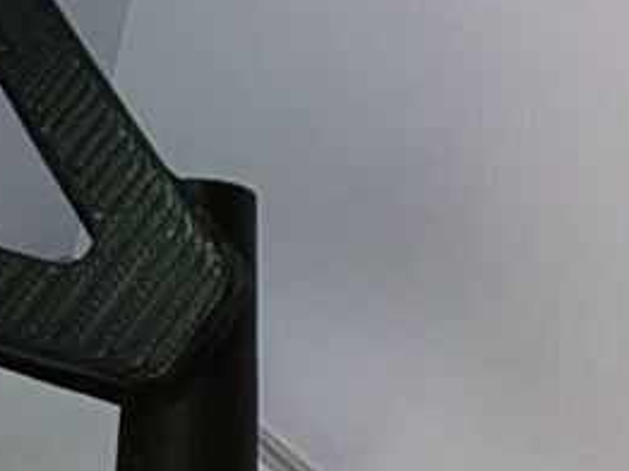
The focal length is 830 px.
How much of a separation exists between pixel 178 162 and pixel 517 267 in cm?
34.5

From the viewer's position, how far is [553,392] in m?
0.571

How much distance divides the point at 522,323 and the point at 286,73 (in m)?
0.277

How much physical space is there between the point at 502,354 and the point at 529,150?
14.8 centimetres

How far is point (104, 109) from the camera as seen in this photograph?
0.284 ft

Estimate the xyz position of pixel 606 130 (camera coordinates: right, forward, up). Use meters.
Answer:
(0.193, 0.522, 0.064)

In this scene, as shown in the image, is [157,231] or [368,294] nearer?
[157,231]

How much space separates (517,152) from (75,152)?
50.8 centimetres

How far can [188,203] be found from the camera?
0.292ft

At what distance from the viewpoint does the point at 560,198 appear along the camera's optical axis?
1.801 feet

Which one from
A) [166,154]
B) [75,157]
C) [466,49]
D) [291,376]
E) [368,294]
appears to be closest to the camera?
[75,157]

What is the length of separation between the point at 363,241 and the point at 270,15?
203mm

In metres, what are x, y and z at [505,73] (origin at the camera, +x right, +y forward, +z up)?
(0.134, 0.558, 0.109)

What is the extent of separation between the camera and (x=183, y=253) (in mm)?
87

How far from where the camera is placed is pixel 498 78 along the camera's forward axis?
1.847ft

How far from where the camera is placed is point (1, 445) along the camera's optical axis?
598 mm

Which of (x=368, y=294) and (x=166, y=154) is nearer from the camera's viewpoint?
(x=368, y=294)

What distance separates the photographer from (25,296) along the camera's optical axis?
0.082 metres

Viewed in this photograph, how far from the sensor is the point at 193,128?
751 mm

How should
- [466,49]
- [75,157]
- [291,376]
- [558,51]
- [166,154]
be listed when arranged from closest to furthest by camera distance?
[75,157], [558,51], [466,49], [291,376], [166,154]

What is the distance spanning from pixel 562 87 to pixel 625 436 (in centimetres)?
24.1

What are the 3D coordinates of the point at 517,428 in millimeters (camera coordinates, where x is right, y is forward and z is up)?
(151, 593, -143)

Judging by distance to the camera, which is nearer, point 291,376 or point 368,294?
point 368,294
